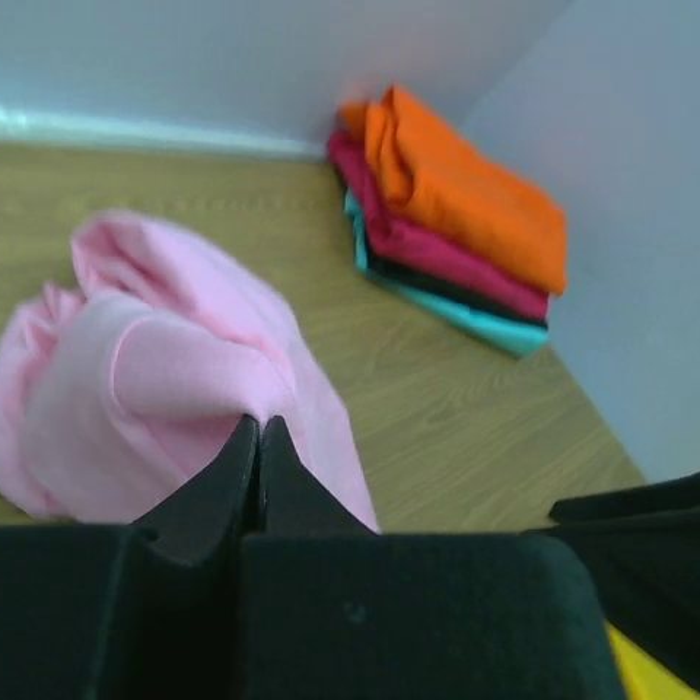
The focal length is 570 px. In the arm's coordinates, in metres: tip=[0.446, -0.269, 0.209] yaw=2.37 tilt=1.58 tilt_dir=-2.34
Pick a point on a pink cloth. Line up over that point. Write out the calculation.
Pink cloth: pixel (397, 239)
Where the gripper would land: (78, 615)
Error right in the picture ≈ 0.191 m
Error up in the picture ≈ 0.329 m
Picture right, in the arm's axes = (cos(yaw), sin(yaw)) = (cos(2.37), sin(2.37)) = (-0.717, 0.697)
Picture up, in the arm's axes = (-sin(yaw), cos(yaw)) = (-0.697, -0.717)
Move = error right × picture right + error up × picture up = 0.191 × (-0.717, 0.697) + 0.329 × (-0.697, -0.717) = (-0.366, -0.103) m
Target = tip + move = (0.446, -0.269) + (-0.366, -0.103) = (0.080, -0.372) m
Distance to move = √((-0.366)² + (-0.103)²) = 0.380 m
Already lined up (within 0.02 m)? 0.380 ≥ 0.02, so no
